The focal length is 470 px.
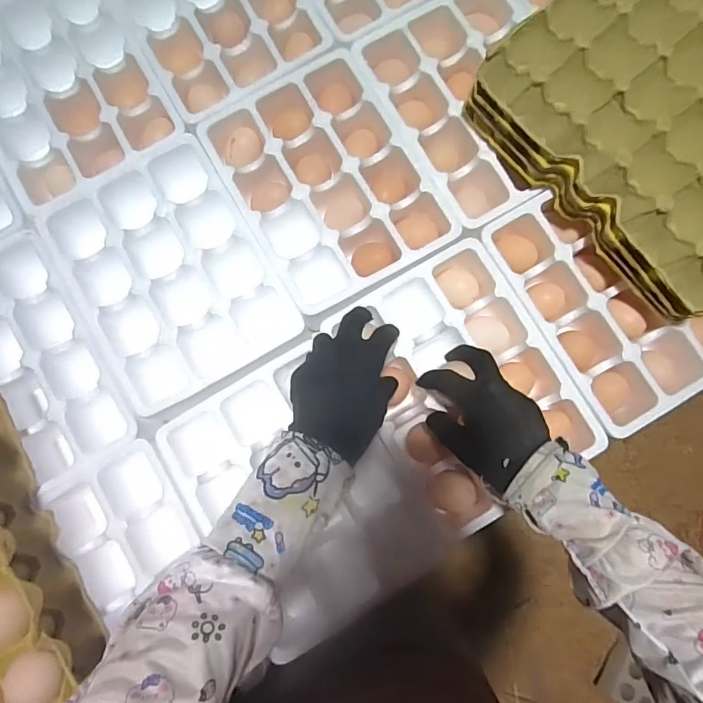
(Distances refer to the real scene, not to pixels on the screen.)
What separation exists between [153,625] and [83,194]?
1.341 ft

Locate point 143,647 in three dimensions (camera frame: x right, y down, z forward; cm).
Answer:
(-10.9, 15.5, 24.5)

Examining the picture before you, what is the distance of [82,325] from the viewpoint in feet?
1.510

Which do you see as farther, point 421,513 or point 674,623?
point 421,513

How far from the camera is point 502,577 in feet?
4.034

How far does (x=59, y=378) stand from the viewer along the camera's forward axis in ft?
1.499

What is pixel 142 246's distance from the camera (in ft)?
1.547

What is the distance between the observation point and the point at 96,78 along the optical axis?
0.508 m

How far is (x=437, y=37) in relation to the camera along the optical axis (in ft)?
1.674

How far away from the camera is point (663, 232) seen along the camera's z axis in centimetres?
40.1

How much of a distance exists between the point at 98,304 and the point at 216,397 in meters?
0.153

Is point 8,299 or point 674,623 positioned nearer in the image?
point 674,623

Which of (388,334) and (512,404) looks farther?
(388,334)

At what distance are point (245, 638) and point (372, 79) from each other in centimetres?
51.8

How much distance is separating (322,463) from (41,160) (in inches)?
18.15

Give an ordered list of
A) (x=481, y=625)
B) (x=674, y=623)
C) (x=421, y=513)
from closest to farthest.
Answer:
(x=674, y=623), (x=421, y=513), (x=481, y=625)

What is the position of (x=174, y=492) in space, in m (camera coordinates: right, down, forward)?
(-0.166, 0.132, 0.438)

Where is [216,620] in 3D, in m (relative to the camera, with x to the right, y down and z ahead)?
(-0.074, 0.147, 0.254)

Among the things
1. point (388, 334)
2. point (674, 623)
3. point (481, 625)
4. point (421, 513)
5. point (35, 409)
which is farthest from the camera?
point (481, 625)

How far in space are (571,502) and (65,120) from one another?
60.2 cm

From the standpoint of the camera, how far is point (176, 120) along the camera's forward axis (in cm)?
49.3

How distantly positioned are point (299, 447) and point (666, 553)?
0.247 metres

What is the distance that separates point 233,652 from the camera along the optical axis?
257 millimetres
